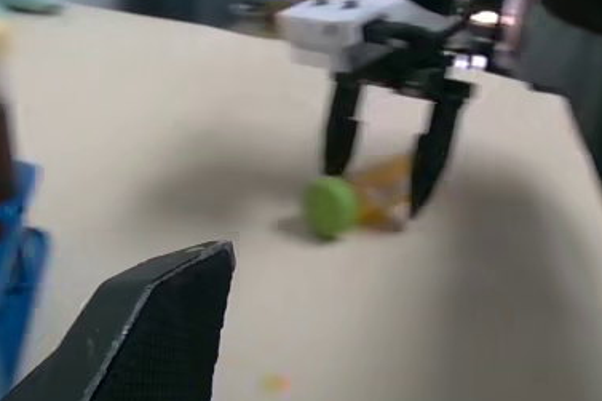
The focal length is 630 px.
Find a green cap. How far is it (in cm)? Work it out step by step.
Position in the image: (331, 198)
Edge pixels: (331, 178), (331, 237)
Apparent span = 237 - 178 = 59 px
Actual span ≈ 3.2 cm
Depth = focal length · actual span / apparent span = 630 · 3.2 / 59 = 34.2 cm
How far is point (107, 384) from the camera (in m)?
0.062
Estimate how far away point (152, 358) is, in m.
0.071
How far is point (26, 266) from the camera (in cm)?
26.4
